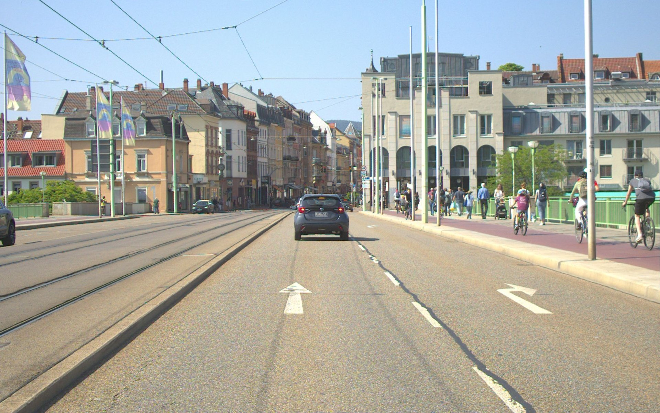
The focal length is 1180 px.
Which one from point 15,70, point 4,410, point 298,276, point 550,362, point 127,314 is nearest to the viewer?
point 4,410

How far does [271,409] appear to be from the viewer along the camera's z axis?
26.7 feet

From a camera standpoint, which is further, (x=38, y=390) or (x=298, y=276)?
(x=298, y=276)

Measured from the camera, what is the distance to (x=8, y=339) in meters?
11.4

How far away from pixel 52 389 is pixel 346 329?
16.3 feet

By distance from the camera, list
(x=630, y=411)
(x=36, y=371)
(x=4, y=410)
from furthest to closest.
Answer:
(x=36, y=371) > (x=630, y=411) > (x=4, y=410)

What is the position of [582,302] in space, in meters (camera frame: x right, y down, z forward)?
(3.52, 1.37, 16.27)

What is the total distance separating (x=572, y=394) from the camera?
8.83 m

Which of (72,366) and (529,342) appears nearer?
(72,366)

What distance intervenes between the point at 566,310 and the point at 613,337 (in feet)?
8.96

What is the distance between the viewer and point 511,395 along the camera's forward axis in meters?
8.79

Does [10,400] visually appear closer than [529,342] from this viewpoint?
Yes

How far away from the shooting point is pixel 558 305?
1580 cm

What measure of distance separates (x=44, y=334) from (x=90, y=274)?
857 centimetres

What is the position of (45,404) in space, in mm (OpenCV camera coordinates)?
(-1911, 1357, 7987)

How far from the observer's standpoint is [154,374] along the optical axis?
9.73 metres

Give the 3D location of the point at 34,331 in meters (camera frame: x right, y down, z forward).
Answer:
(-2.99, 1.31, 11.99)

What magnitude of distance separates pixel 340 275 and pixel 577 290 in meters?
4.68

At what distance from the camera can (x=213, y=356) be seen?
10.8m

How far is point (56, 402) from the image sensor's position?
8.25 meters

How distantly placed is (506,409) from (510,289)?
10131 millimetres

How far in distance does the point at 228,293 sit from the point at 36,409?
9.56 m

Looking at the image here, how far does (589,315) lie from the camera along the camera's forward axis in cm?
1456
